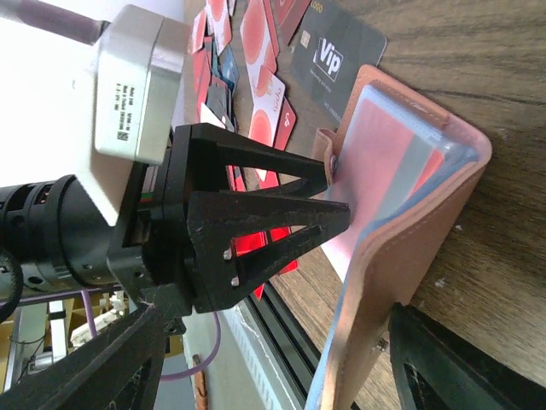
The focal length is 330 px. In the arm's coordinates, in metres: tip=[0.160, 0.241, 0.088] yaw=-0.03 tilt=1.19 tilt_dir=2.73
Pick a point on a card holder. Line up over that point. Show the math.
Card holder: at (404, 161)
Going straight down, the gripper lands at: (466, 289)
Error right in the picture ≈ -0.021 m
Error up in the picture ≈ 0.048 m
Picture right, in the arm's axes = (cos(yaw), sin(yaw)) = (cos(-0.03), sin(-0.03)) = (1.000, -0.030)
Picture up, in the arm's axes = (-sin(yaw), cos(yaw)) = (0.030, 1.000)
Move = error right · picture right + error up · picture up = -0.021 · (1.000, -0.030) + 0.048 · (0.030, 1.000) = (-0.020, 0.049) m
Goal = tip + move = (0.160, 0.241) + (-0.020, 0.049) = (0.140, 0.290) m
Distance to move = √((-0.020)² + 0.049²) = 0.053 m
Lined up to begin with (within 0.02 m)? 0.053 ≥ 0.02, so no
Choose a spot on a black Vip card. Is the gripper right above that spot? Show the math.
Black Vip card: at (336, 43)
Going straight down, the gripper lands at: (466, 289)
Error right in the picture ≈ -0.081 m
Error up in the picture ≈ 0.118 m
Picture right, in the arm's axes = (cos(yaw), sin(yaw)) = (cos(-0.03), sin(-0.03)) = (1.000, -0.030)
Picture up, in the arm's axes = (-sin(yaw), cos(yaw)) = (0.030, 1.000)
Move = error right · picture right + error up · picture up = -0.081 · (1.000, -0.030) + 0.118 · (0.030, 1.000) = (-0.077, 0.120) m
Goal = tip + move = (0.160, 0.241) + (-0.077, 0.120) = (0.083, 0.361) m
Distance to move = √((-0.077)² + 0.120²) = 0.143 m
Lined up (within 0.02 m)? 0.143 ≥ 0.02, so no
